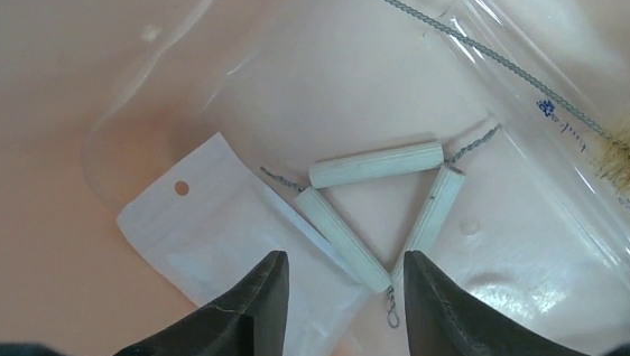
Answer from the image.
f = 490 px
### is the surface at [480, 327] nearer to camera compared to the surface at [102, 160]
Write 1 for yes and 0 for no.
1

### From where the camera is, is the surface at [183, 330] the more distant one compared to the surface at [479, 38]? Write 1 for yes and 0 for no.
0

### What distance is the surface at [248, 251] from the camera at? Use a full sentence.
The surface at [248, 251] lies at roughly 20.5 cm from the camera.

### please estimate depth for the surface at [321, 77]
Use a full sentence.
The surface at [321, 77] has a depth from the camera of 19.9 cm.

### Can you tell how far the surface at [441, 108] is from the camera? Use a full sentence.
The distance between the lens and the surface at [441, 108] is 19.3 cm.

